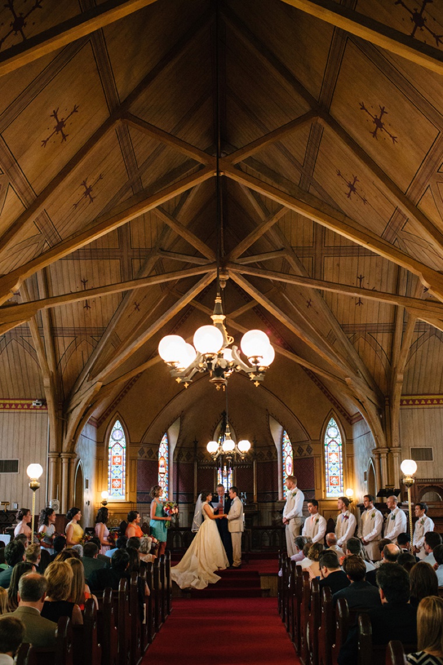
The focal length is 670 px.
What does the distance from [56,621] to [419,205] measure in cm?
684

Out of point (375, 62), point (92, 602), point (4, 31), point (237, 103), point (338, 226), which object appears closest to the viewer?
point (92, 602)

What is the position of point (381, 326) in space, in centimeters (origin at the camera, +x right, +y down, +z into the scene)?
(328, -11, 1364)

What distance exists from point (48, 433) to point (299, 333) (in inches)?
243

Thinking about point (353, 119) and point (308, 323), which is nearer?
point (353, 119)

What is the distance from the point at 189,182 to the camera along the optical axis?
9.77 meters

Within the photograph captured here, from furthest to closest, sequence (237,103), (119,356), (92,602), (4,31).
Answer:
(119,356)
(237,103)
(4,31)
(92,602)

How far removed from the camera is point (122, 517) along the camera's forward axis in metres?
17.5

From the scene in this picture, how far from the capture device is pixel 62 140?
8.50 metres

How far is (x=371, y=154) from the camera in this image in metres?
8.88

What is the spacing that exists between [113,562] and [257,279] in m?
10.4

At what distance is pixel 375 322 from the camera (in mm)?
13570

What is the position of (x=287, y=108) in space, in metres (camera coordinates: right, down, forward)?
(0.97, -3.30, 9.80)

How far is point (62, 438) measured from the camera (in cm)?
1473

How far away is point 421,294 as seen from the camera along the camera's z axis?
1155cm

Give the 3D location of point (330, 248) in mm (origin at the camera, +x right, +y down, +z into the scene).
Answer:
(2032, -1563, 12445)

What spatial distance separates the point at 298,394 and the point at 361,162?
32.5ft

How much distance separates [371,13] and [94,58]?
3183 mm

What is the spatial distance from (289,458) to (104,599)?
15.0 metres

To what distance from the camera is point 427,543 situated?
6773mm

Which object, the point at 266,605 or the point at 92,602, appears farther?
the point at 266,605

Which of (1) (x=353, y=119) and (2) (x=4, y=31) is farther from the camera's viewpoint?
(1) (x=353, y=119)

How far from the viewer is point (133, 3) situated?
5.92 metres
